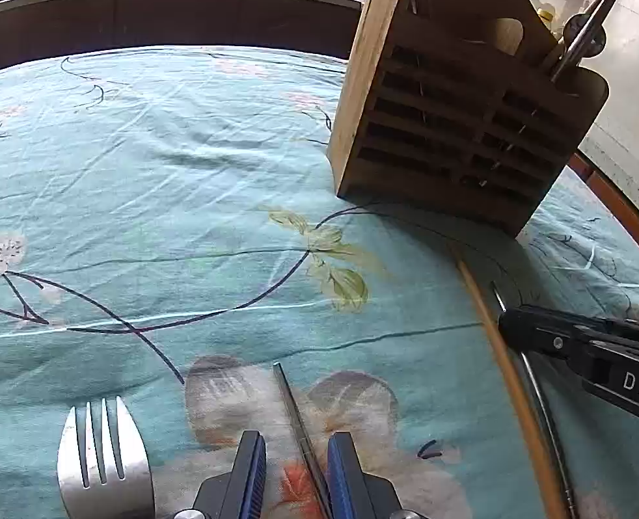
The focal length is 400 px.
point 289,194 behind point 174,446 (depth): 0.117m.
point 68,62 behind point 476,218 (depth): 0.085m.
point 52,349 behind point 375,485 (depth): 0.038m.
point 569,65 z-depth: 0.217m.
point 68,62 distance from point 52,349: 0.390m.
